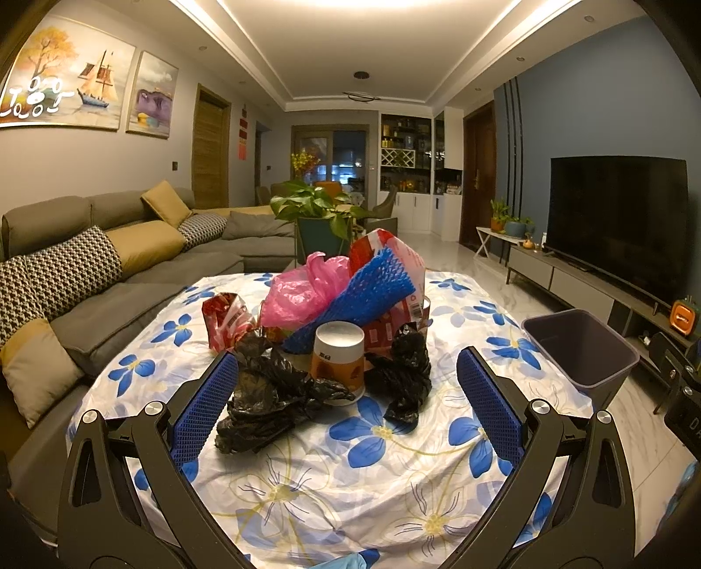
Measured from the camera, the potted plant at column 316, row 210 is 701 mm away.
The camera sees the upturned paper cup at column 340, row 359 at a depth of 258 mm.
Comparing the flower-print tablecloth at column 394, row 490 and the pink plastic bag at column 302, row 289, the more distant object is the pink plastic bag.
